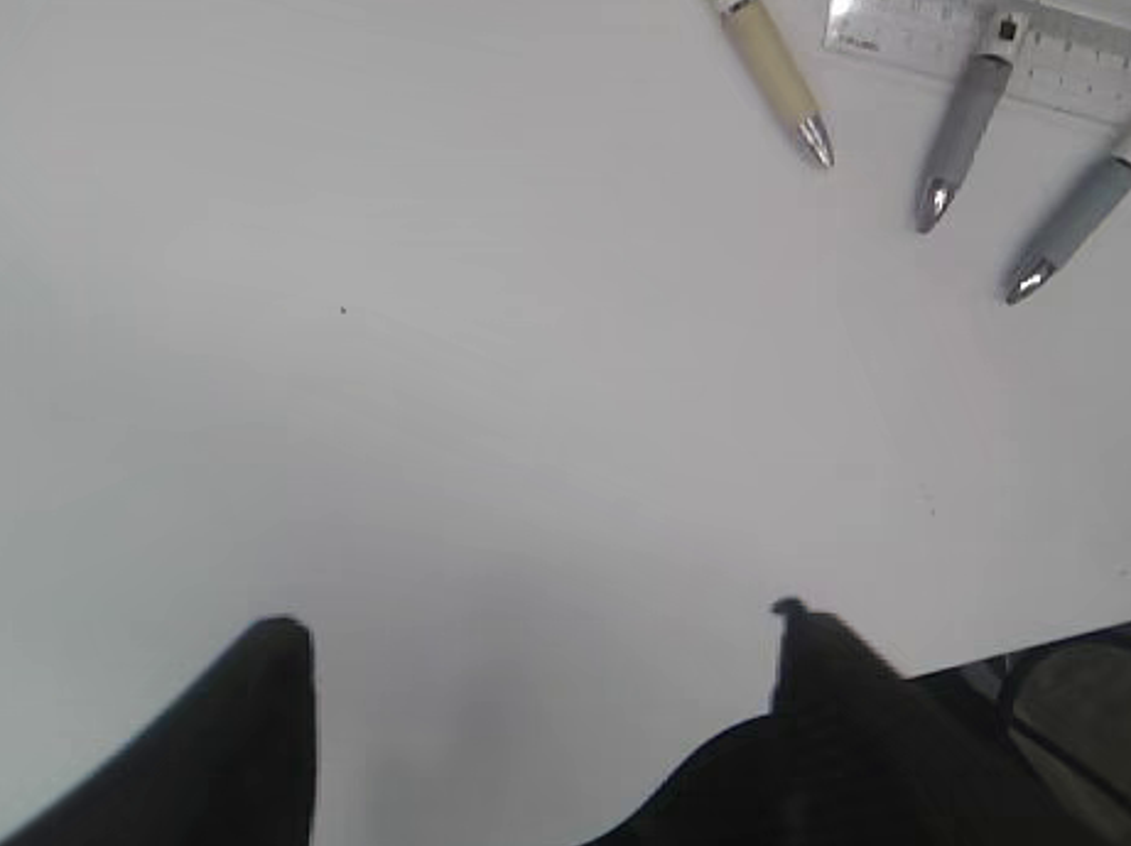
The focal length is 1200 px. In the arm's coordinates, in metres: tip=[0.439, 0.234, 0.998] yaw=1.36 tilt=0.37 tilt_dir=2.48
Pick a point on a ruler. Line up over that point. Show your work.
Ruler: at (906, 18)
Where the gripper would land: (403, 465)
Offset right in the image ≈ 0.151 m
Offset up in the image ≈ 0.135 m
Image right, in the arm's axes = (cos(yaw), sin(yaw)) = (cos(1.36), sin(1.36)) = (0.209, 0.978)
Image up, in the arm's axes = (-sin(yaw), cos(yaw)) = (-0.978, 0.209)
Move = offset right * image right + offset up * image up = 0.151 * (0.209, 0.978) + 0.135 * (-0.978, 0.209) = (-0.100, 0.176) m
Target = tip + move = (0.439, 0.234) + (-0.100, 0.176) = (0.339, 0.410) m
Length of the move = sqrt((-0.100)^2 + 0.176^2) = 0.202 m
Lined up before moving (within 0.02 m)? 0.202 >= 0.02, so no
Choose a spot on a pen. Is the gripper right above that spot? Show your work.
Pen: at (754, 33)
Where the gripper would land: (403, 465)
Offset right in the image ≈ 0.101 m
Offset up in the image ≈ 0.126 m
Image right, in the arm's axes = (cos(yaw), sin(yaw)) = (cos(1.36), sin(1.36)) = (0.209, 0.978)
Image up, in the arm's axes = (-sin(yaw), cos(yaw)) = (-0.978, 0.209)
Move = offset right * image right + offset up * image up = 0.101 * (0.209, 0.978) + 0.126 * (-0.978, 0.209) = (-0.102, 0.125) m
Target = tip + move = (0.439, 0.234) + (-0.102, 0.125) = (0.337, 0.359) m
Length of the move = sqrt((-0.102)^2 + 0.125^2) = 0.161 m
Lined up (within 0.02 m)? 0.161 >= 0.02, so no
